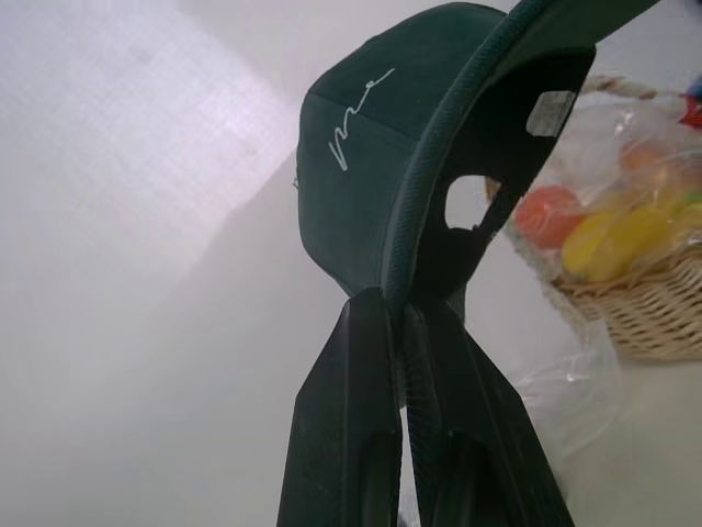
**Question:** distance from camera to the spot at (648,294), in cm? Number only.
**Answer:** 33.5

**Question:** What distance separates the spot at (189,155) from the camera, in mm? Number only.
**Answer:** 454

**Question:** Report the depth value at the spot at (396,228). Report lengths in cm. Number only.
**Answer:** 9.0

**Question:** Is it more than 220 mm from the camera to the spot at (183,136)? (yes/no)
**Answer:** Yes

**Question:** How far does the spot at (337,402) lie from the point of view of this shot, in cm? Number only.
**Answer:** 6.3

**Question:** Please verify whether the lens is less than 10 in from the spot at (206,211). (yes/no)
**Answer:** No

